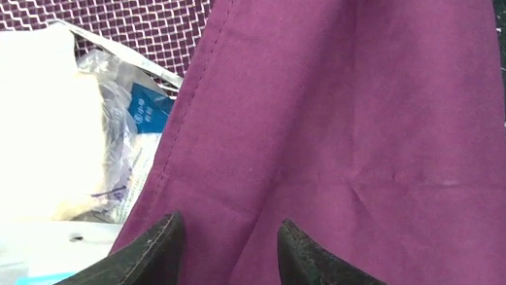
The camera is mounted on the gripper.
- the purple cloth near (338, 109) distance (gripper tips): 9.9 centimeters
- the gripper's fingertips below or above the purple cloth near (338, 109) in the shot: below
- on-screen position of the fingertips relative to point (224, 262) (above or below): above
